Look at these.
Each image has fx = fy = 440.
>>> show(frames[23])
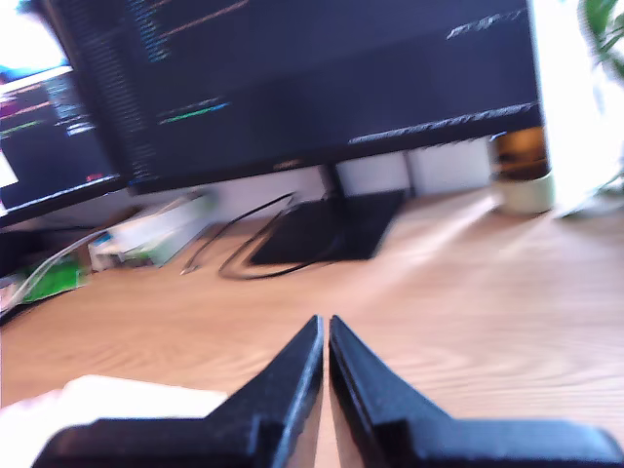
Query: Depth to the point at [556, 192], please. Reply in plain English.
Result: Maybe 0.466m.
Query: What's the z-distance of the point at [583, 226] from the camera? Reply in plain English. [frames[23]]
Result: About 0.420m from the camera.
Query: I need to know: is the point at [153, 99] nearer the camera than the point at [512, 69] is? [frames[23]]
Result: no
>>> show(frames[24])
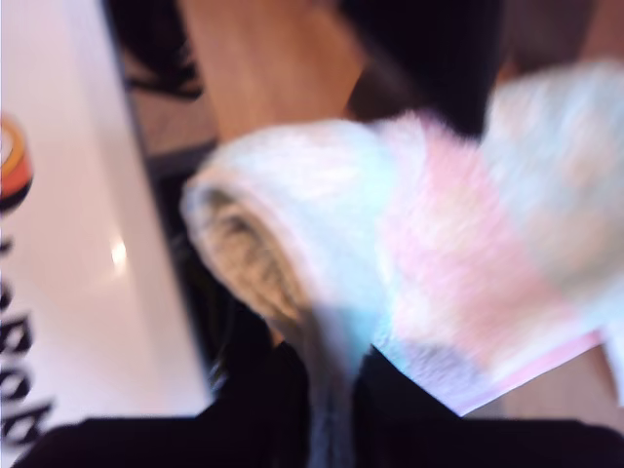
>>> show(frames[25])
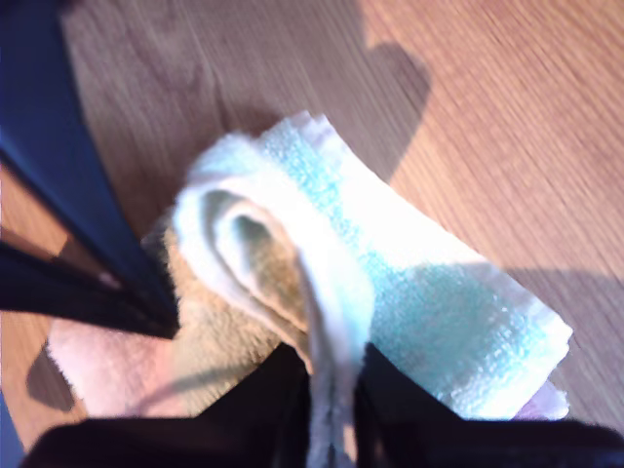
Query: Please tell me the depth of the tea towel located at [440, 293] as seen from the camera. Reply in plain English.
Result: 0.125m or so.
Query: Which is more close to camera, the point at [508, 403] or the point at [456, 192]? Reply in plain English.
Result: That's the point at [508, 403].
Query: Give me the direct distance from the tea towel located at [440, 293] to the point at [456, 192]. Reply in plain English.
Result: I get 0.038m.
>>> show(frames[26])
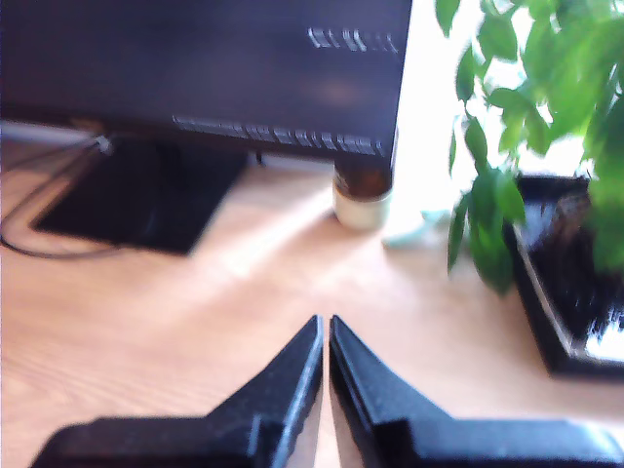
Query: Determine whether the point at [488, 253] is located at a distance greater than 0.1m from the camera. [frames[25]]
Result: yes
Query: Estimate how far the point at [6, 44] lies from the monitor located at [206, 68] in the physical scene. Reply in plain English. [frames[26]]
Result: That's roughly 0.186m.
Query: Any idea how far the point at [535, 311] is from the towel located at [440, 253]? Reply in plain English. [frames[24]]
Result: approx 0.046m
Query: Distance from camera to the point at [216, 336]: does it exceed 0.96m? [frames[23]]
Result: no
